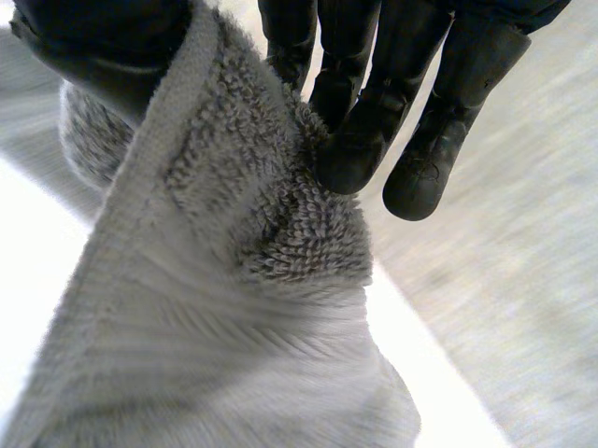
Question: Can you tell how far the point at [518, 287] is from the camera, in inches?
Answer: 19.3 in

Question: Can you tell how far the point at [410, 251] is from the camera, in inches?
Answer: 22.3 in

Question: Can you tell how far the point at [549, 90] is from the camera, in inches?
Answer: 18.7 in

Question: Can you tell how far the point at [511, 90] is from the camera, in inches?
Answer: 19.6 in

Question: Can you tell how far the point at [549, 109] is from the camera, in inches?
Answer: 18.7 in

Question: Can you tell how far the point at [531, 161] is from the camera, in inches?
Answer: 19.1 in

